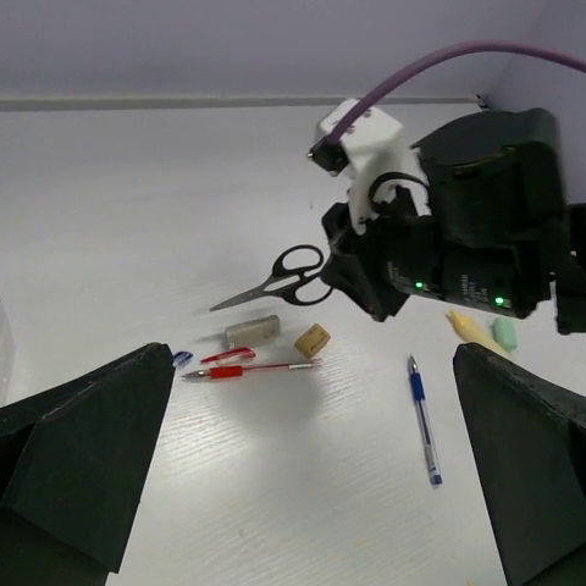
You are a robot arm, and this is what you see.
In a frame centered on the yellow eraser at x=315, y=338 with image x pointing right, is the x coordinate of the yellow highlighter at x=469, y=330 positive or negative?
positive
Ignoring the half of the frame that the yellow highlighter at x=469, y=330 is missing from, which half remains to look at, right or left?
right
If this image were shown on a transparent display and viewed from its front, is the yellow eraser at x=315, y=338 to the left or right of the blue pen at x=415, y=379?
left
